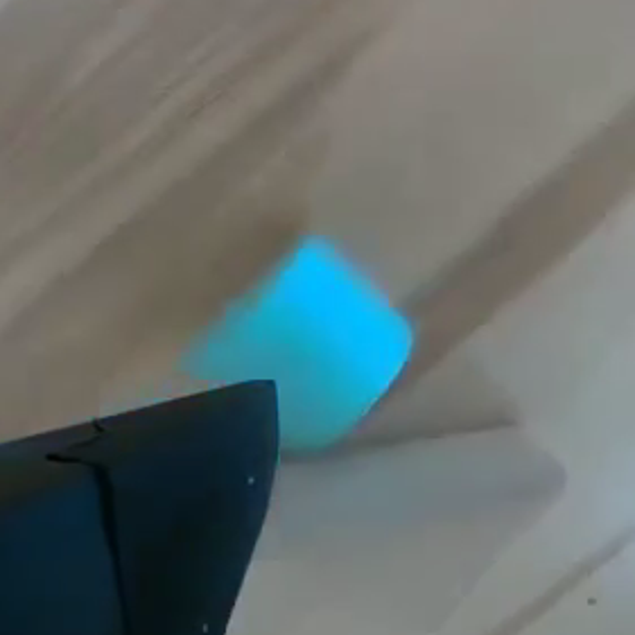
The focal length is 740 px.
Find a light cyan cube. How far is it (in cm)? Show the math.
Position in the image: (310, 344)
Opposite edges: (247, 292), (367, 412)
Size in pixels = sqrt((367 - 247)^2 + (412 - 292)^2) = 170 px
True size ≈ 3.4 cm
Depth = focal length * true size / size in pixels = 740 * 3.4 / 170 = 14.8 cm
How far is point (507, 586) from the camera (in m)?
0.186
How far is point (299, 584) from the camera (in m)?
0.175
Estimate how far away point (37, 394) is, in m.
0.149
